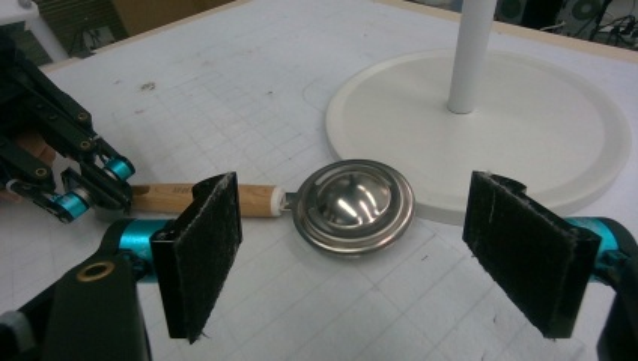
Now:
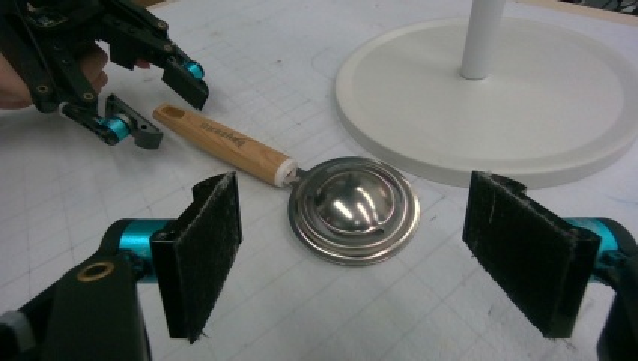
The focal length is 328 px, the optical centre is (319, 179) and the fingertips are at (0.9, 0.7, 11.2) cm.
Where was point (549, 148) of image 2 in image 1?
[536, 185]
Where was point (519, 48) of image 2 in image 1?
[505, 82]
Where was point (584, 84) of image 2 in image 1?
[568, 120]
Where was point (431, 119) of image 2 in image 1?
[420, 155]
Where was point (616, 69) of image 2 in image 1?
[597, 105]
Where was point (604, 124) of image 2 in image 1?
[587, 160]
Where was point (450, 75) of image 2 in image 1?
[438, 109]
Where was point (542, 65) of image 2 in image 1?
[527, 99]
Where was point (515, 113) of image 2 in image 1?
[502, 149]
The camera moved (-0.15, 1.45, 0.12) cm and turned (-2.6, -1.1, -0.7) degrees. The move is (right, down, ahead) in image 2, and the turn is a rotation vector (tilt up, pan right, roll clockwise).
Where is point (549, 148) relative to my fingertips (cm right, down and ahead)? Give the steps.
Same point in image 1: (536, 185)
Lens distortion: small
Without the rotation = (536, 185) rotated by (2.6, 1.1, 0.7) degrees = (545, 173)
Disparity in y = 173 - 148 = 25 px
Pixels from centre = 173 - 179 = -6 px
Depth = (focal length * move down - pixels from centre * move ahead) / disparity = (328 * 1.45 - (-6) * 0.12) / 25 = (475.6 - (-0.72)) / 25 = 476.32 / 25 = 19.1 cm
Right of the camera: about 13.6 cm
Down from the camera: about -1.9 cm
From the fingertips = (right, down, depth) - fingertips = (13.6, -1.9, 19.1) - (0.9, 0.7, 11.2) = (12.7, -2.6, 7.9) cm
Between the fingers? no
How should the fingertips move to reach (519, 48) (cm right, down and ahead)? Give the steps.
Same point in image 1: (505, 82)
Lens distortion: small
Without the rotation = (505, 82) rotated by (2.6, 1.1, 0.7) degrees = (518, 67)
Disparity in y = 67 - 48 = 19 px
Pixels from centre = 67 - 179 = -112 px
Depth = (focal length * move down - pixels from centre * move ahead) / disparity = (328 * 1.45 - (-112) * 0.12) / 19 = (475.6 - (-13.44)) / 19 = 489.04 / 19 = 25.7 cm
Right of the camera: about 15.9 cm
Down from the camera: about -10.4 cm
From the fingertips = (right, down, depth) - fingertips = (15.9, -10.4, 25.7) - (0.9, 0.7, 11.2) = (15.0, -11.1, 14.5) cm
Between the fingers? no
